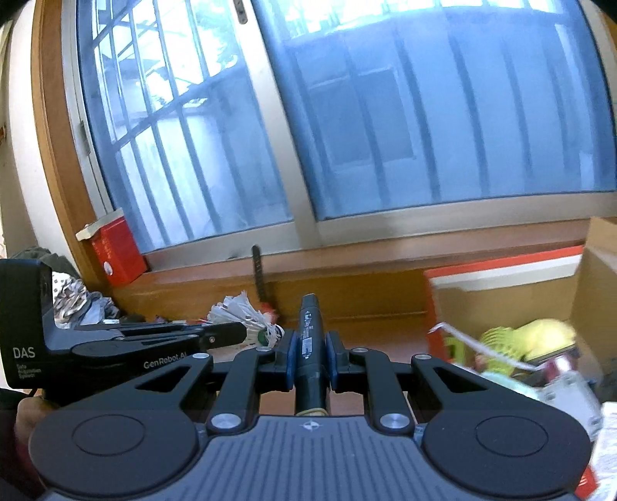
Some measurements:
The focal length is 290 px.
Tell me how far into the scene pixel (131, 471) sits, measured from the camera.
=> 3.4 centimetres
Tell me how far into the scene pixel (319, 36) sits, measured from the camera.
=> 39.3 centimetres
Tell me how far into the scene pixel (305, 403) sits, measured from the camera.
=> 8.7 centimetres
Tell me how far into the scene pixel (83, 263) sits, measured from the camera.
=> 71.3 centimetres
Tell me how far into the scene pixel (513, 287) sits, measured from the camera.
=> 30.2 centimetres
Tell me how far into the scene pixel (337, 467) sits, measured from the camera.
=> 4.2 centimetres
